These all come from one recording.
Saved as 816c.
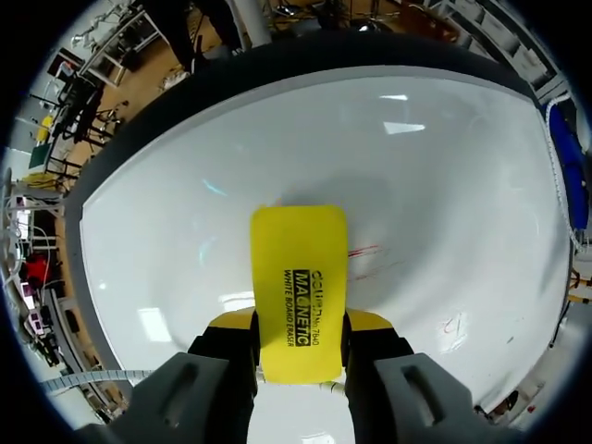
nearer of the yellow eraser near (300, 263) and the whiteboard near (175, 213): The yellow eraser.
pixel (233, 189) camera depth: 13.1 centimetres.
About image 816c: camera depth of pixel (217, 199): 13.2 centimetres.
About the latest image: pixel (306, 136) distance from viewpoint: 12.6 centimetres.
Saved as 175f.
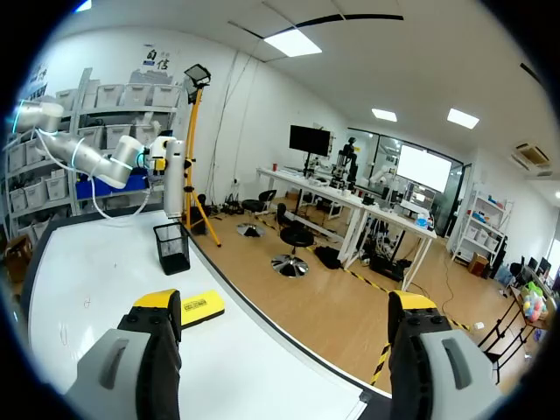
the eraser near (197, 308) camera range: 27.8 centimetres.
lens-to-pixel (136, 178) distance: 135.4 centimetres.
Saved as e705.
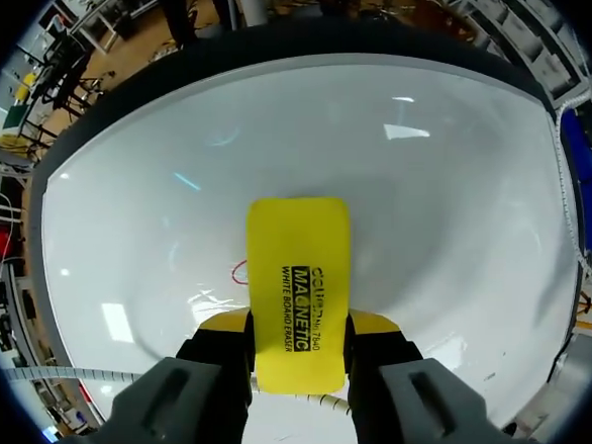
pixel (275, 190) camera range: 12.8 centimetres.
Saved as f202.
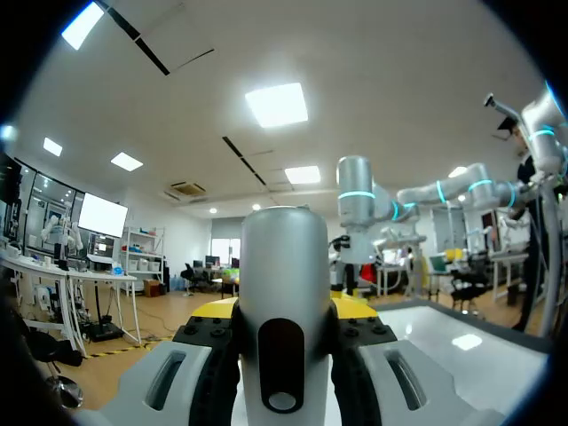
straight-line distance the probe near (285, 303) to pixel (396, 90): 233.0 centimetres.
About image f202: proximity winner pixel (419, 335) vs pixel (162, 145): Pixel (419, 335).
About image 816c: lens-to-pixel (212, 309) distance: 13.1 centimetres.
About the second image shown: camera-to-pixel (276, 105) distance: 300.2 centimetres.
